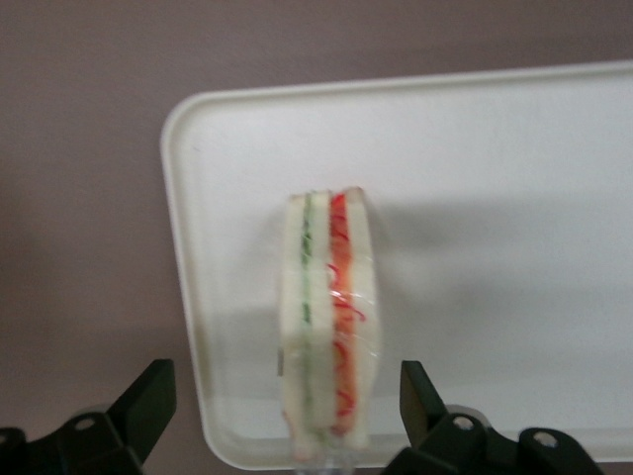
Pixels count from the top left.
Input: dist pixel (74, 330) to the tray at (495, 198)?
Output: Somewhere around 30.8 centimetres.
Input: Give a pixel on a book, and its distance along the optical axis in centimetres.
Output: I'd need a view that shows the book, and this one doesn't.
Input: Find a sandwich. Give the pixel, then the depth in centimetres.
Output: (328, 327), 17.5 centimetres
